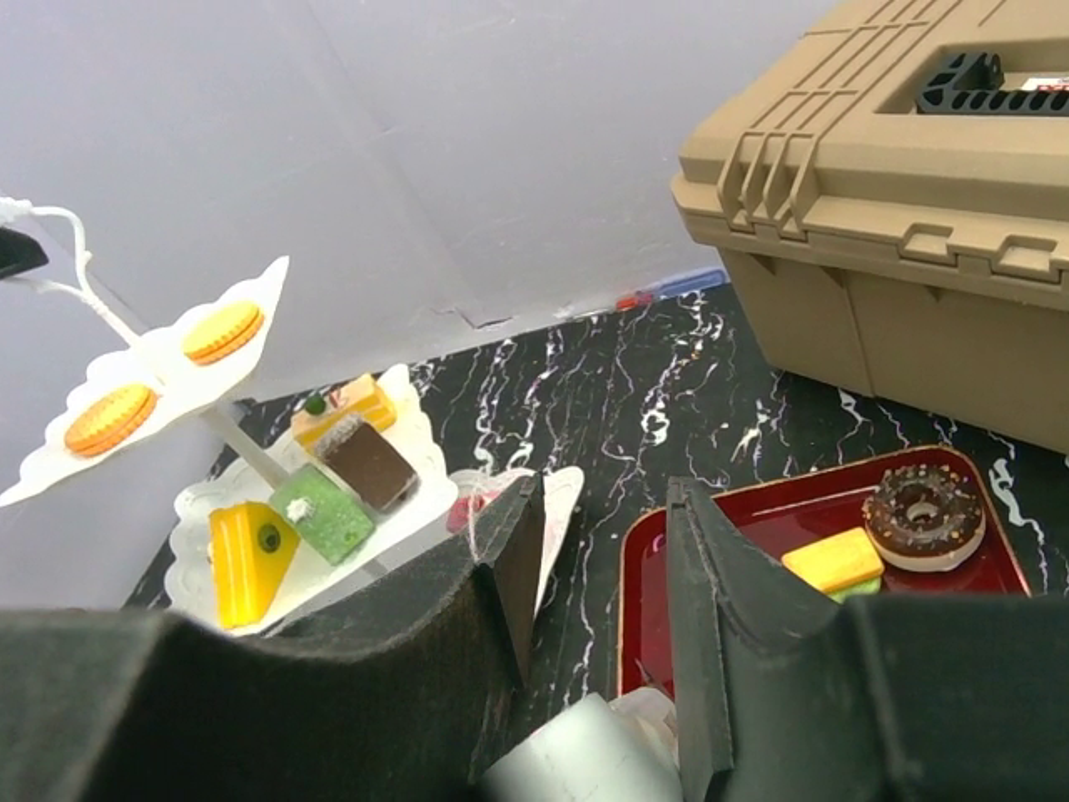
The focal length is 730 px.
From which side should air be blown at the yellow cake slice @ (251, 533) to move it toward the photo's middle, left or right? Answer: left
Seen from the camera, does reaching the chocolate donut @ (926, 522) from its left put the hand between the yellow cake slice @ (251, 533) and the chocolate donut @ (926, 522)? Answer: yes
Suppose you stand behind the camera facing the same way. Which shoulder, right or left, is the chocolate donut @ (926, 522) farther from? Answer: left
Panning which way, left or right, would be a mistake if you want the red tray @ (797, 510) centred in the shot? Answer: left
